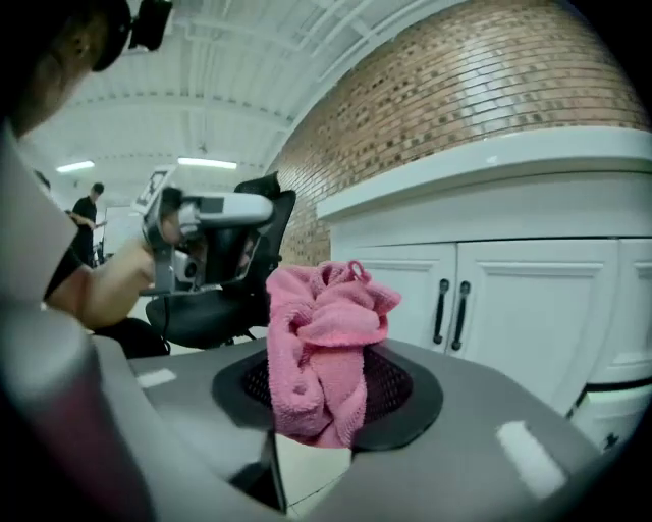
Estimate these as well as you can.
Looking at this photo, is point (339, 306) or point (347, 145) farther from where the picture was taken? Tell me briefly.
Point (347, 145), it's more distant.
Need depth of point (426, 145) from the camera. Give it in cm. Roughly is fine. Tell me briefly.
Estimated at 60 cm.
Need depth of point (261, 169) from the camera. Give it in cm. Roughly is fine. Tell me briefly.
Looks like 340 cm.
Estimate depth: point (340, 334). Give it in cm. Roughly is fine. Tell me briefly.
It's roughly 8 cm from the lens.
What margin of depth does point (297, 197) have over point (310, 179), in cm? Roughly is fine. Tell me briefly.
23 cm farther.
